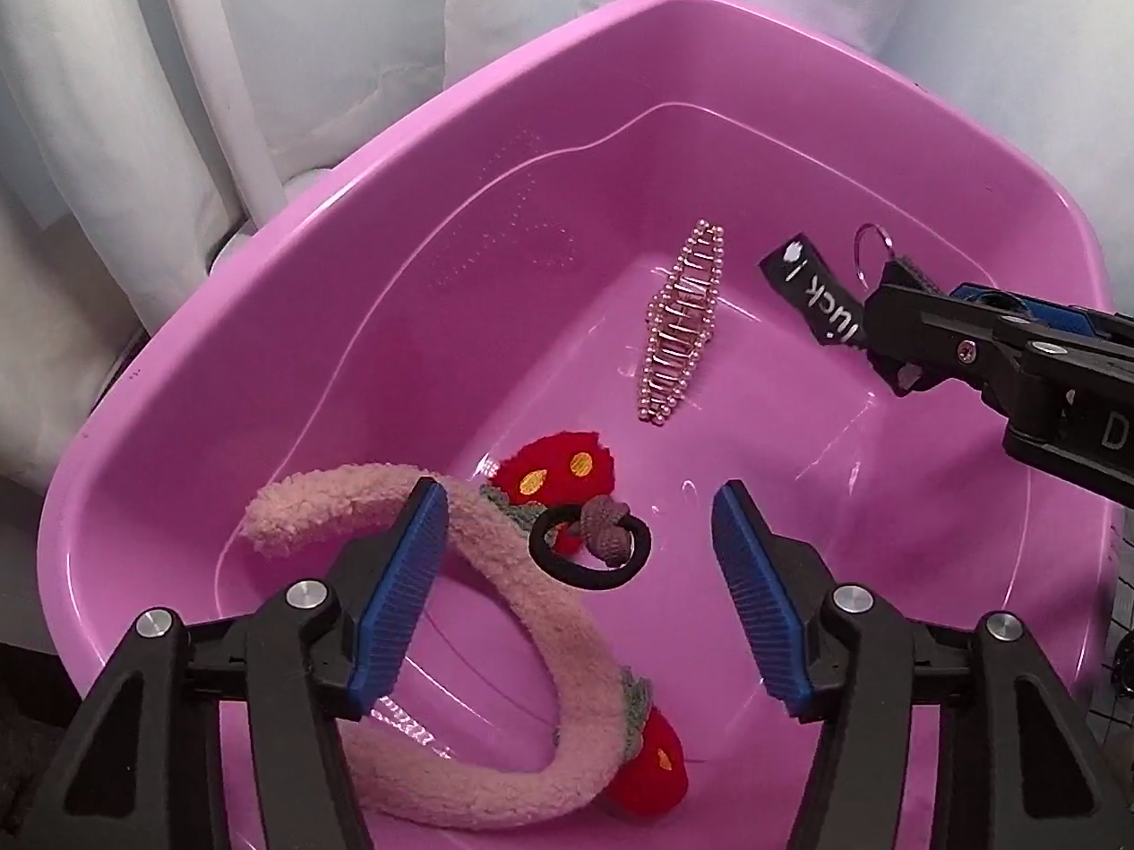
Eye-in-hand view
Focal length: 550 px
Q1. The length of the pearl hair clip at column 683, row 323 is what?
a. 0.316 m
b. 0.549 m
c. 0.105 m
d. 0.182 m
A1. c

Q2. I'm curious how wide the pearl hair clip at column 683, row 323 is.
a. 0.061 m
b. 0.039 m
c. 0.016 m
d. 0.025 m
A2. b

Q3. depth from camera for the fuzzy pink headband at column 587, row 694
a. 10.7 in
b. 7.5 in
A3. b

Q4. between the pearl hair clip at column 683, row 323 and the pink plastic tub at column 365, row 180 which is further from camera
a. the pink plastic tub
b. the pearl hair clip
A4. b

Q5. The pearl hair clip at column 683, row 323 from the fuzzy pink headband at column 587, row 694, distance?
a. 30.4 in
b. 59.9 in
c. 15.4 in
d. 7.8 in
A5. d

